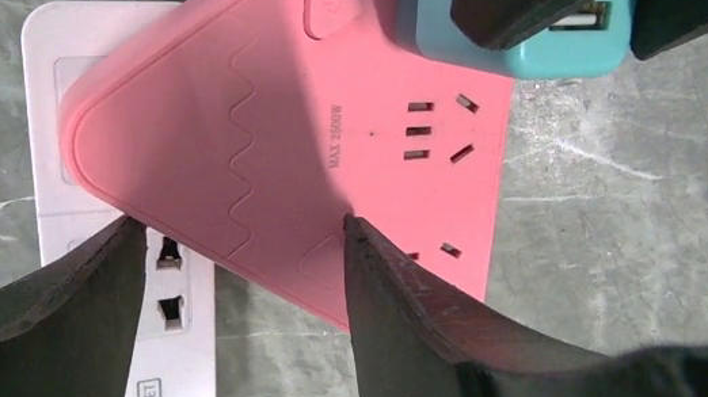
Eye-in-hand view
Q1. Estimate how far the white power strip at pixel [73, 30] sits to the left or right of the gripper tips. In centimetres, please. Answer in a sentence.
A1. The lateral offset of the white power strip at pixel [73, 30] from the gripper fingertips is 4.4 cm to the left.

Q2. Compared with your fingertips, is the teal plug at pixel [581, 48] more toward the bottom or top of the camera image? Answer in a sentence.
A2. The teal plug at pixel [581, 48] is nearer the top of the camera image than the fingertips.

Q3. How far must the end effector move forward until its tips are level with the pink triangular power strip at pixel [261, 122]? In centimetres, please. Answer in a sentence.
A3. The fingertips would draw level with the pink triangular power strip at pixel [261, 122] after a forward move of 1.1 cm.

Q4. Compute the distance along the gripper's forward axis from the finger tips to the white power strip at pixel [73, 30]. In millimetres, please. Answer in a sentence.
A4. The approach-axis offset between the TCP and the white power strip at pixel [73, 30] is 36 mm.

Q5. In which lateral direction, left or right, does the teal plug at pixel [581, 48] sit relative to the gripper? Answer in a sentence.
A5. Compared with the jaws, the teal plug at pixel [581, 48] is off to the right.

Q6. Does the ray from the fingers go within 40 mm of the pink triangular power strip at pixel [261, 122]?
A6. yes

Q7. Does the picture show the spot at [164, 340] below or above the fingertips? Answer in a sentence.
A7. In the picture, the spot at [164, 340] is below the fingertips.

